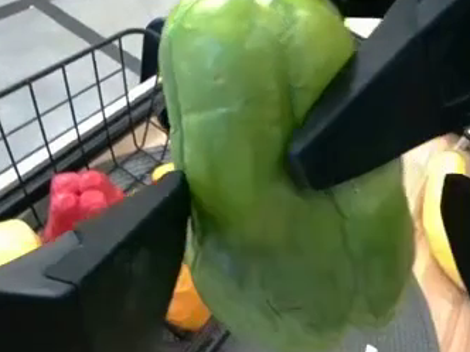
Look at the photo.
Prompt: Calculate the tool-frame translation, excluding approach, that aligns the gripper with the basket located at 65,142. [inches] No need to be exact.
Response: Move the gripper 9in left and 5in down.

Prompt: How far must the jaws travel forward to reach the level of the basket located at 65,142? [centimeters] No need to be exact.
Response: It's 31cm.

